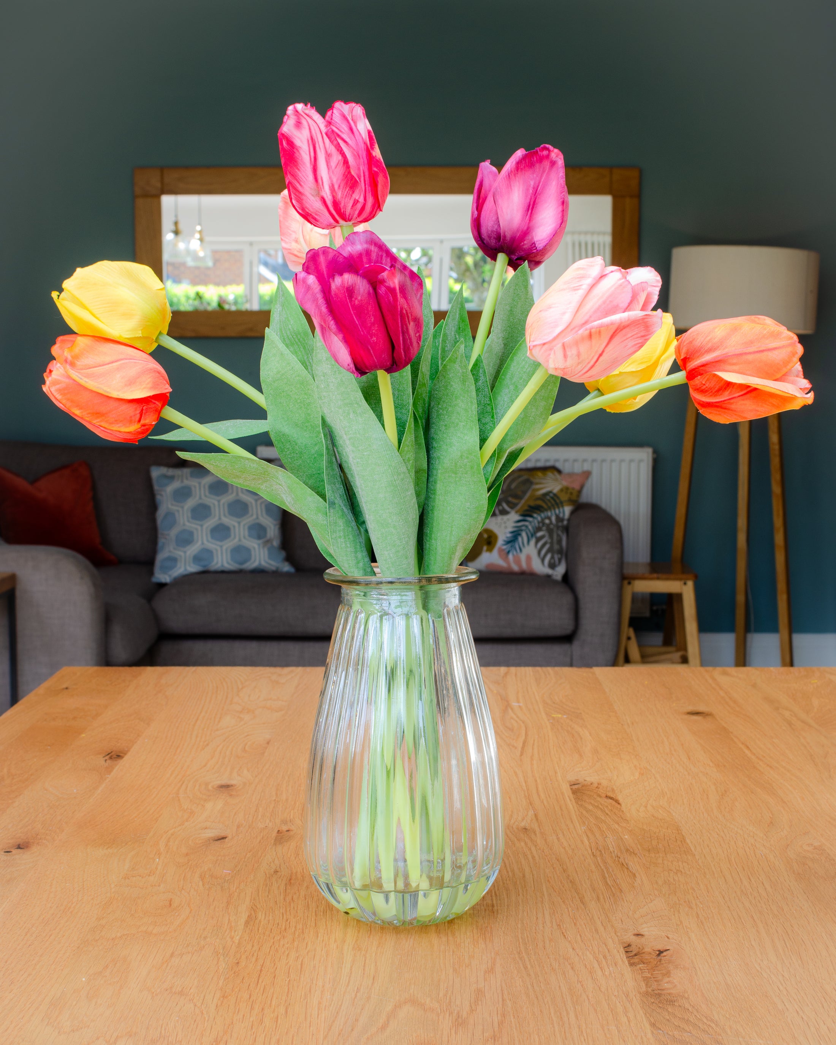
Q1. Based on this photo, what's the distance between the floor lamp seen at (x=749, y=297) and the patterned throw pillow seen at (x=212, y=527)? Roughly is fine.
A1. Approximately 1.7 meters

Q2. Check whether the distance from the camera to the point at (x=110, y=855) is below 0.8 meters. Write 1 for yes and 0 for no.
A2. 0

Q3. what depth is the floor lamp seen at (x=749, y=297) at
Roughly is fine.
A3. Approximately 4.2 meters

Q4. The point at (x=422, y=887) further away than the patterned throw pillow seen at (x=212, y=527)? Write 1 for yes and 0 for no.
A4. 0

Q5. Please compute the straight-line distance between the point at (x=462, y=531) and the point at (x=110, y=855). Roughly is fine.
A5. Approximately 0.7 meters

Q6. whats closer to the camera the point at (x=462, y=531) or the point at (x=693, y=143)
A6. The point at (x=462, y=531)

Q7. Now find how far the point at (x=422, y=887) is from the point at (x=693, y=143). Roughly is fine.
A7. Approximately 3.4 meters

